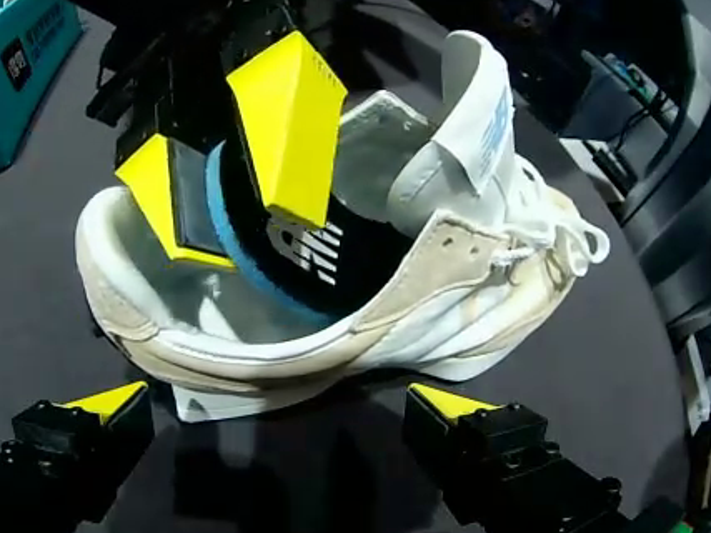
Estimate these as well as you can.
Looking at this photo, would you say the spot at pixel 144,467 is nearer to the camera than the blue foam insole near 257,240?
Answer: nope
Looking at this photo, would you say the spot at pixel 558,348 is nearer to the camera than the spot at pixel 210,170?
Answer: nope
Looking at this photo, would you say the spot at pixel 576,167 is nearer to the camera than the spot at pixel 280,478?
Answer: nope
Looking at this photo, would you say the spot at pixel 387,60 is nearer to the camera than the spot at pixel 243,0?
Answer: nope
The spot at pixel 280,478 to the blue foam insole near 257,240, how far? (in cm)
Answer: ~13.4 cm
